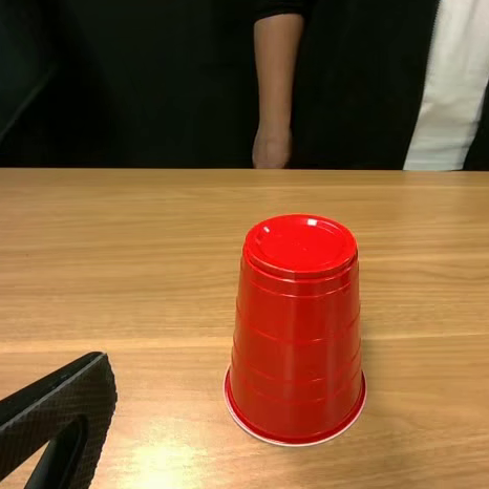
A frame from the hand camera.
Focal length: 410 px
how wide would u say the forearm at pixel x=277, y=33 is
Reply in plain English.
The forearm at pixel x=277, y=33 is roughly 5.8 cm across.

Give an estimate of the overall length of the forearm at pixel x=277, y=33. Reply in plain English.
The longest measurement of the forearm at pixel x=277, y=33 is around 16.3 cm.

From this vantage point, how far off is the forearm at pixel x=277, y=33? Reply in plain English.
Relative to the camera, the forearm at pixel x=277, y=33 sits at a depth of 59.9 cm.

